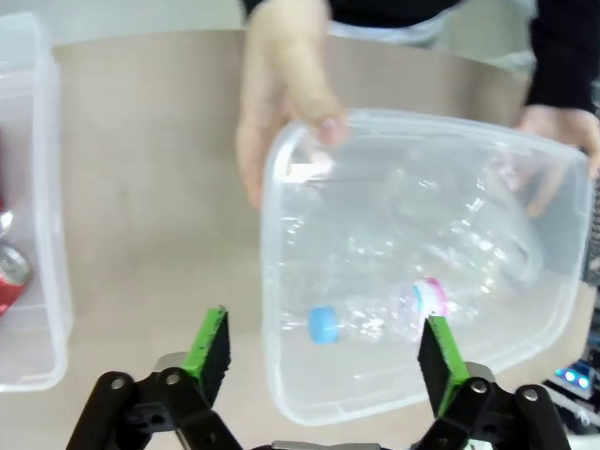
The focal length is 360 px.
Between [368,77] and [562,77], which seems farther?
[368,77]

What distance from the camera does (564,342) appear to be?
23.43 inches

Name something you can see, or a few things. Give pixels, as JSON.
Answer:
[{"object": "bottle tub", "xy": [287, 319]}]

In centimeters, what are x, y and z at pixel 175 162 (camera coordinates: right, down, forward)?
(-12.8, -6.4, 35.4)

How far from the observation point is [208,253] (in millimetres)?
375

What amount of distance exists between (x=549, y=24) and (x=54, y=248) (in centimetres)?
60.9

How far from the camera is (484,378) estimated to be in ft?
0.31

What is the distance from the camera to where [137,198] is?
348 millimetres

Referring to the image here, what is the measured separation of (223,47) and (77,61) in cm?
16.3

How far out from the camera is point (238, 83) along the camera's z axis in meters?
0.36

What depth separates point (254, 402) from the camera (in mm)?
410

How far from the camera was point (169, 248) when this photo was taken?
0.36m

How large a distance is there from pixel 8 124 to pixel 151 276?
0.24 metres

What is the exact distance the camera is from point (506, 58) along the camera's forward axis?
48.43 inches

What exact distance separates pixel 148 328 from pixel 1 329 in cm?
19.5

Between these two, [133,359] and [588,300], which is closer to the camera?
[133,359]

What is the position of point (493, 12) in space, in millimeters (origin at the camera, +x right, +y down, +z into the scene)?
(892, -992, 1305)

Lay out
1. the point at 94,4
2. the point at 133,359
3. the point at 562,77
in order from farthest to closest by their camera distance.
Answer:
the point at 94,4 → the point at 133,359 → the point at 562,77
